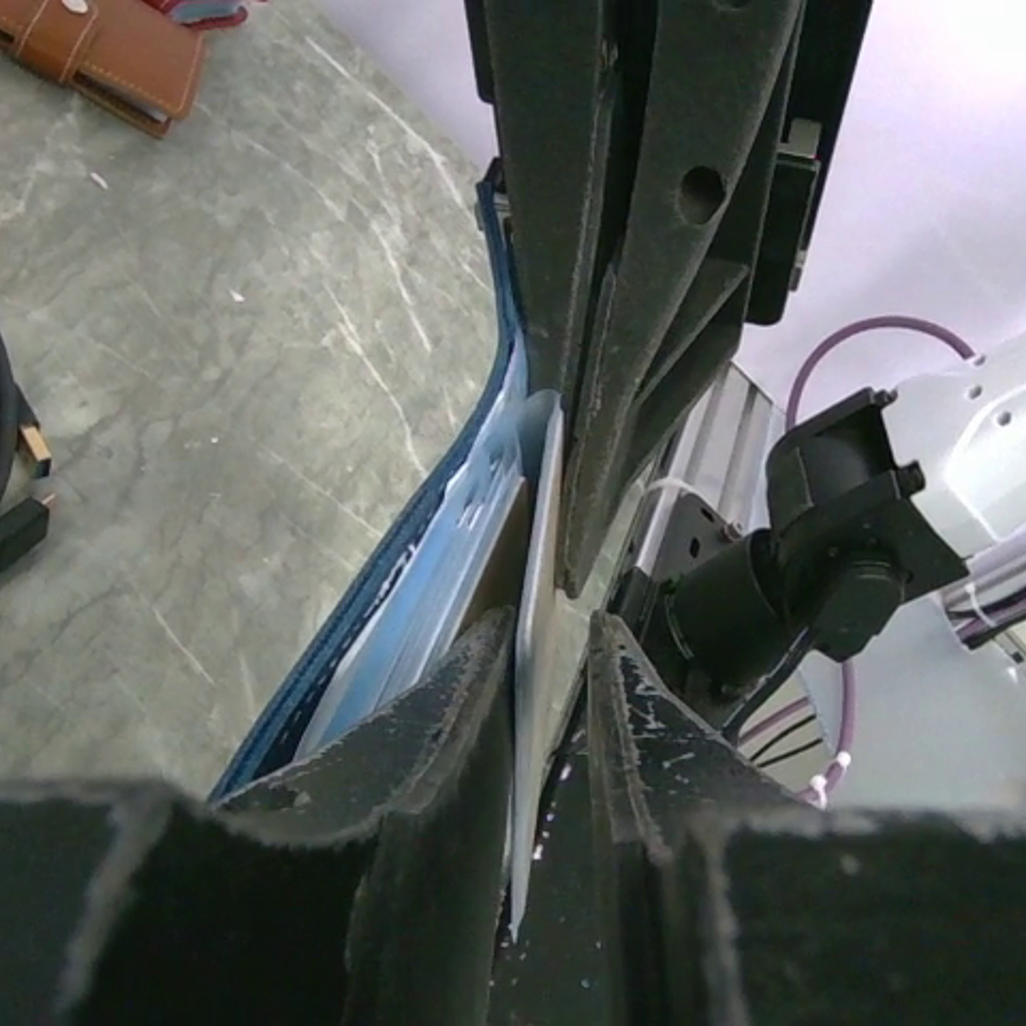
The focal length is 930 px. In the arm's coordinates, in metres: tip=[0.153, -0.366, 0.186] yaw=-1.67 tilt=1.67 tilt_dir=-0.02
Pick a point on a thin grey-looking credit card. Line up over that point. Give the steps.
Thin grey-looking credit card: at (539, 554)
Going straight down, the gripper lands at: (149, 943)
Offset right in the picture ≈ -0.002 m
Offset up in the picture ≈ 0.017 m
Picture right, in the arm's axes = (cos(yaw), sin(yaw)) = (cos(-1.67), sin(-1.67)) = (-0.099, -0.995)
Picture up, in the arm's axes = (-sin(yaw), cos(yaw)) = (0.995, -0.099)
Move = offset right × picture right + offset up × picture up = -0.002 × (-0.099, -0.995) + 0.017 × (0.995, -0.099) = (0.017, 0.000) m
Goal = tip + move = (0.153, -0.366) + (0.017, 0.000) = (0.170, -0.366) m
Distance to move = √(0.017² + 0.000²) = 0.017 m
Lined up already (within 0.02 m)? 0.017 < 0.02, so yes
